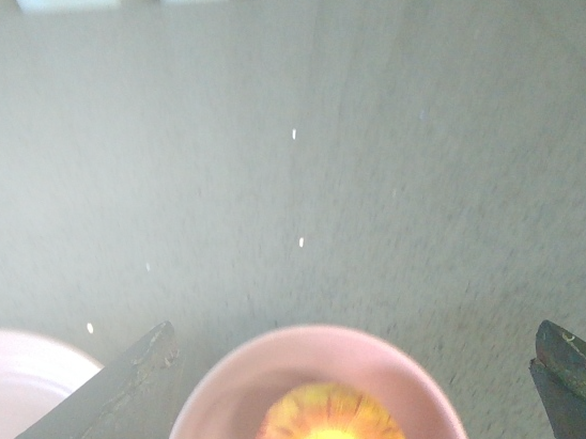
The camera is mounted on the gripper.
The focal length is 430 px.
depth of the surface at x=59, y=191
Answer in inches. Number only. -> 11.9
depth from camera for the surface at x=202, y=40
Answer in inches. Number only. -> 16.5
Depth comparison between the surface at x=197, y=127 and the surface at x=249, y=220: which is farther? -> surface at x=197, y=127
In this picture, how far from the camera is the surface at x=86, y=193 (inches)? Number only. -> 12.0
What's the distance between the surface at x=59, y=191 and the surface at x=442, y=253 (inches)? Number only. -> 10.7
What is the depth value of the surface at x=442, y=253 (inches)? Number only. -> 11.8
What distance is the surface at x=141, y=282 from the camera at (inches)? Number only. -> 10.6
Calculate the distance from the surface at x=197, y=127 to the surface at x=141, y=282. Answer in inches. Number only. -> 5.6
